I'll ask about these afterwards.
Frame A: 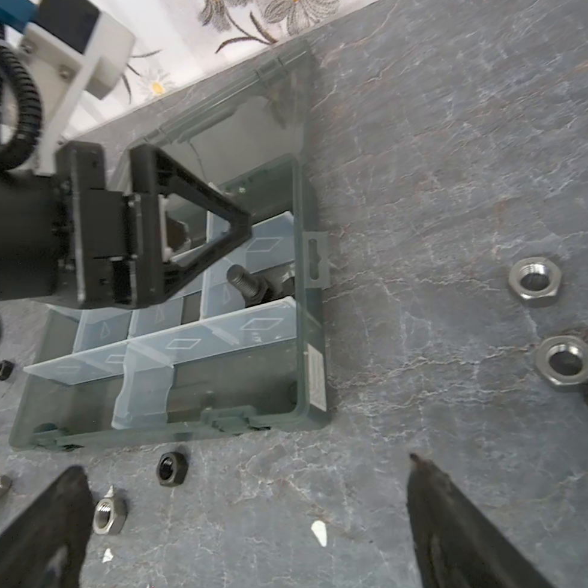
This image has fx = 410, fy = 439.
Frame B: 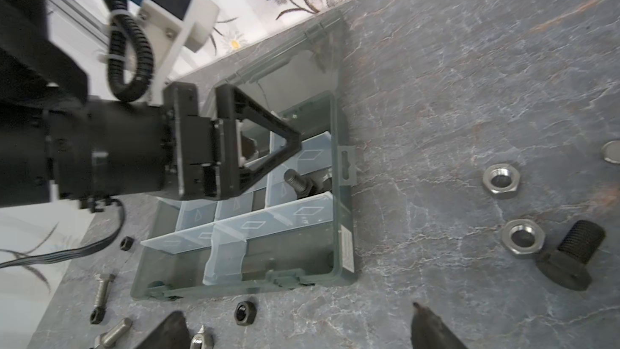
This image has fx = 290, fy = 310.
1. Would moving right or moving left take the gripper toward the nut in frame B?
Right
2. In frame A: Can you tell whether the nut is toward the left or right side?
Right
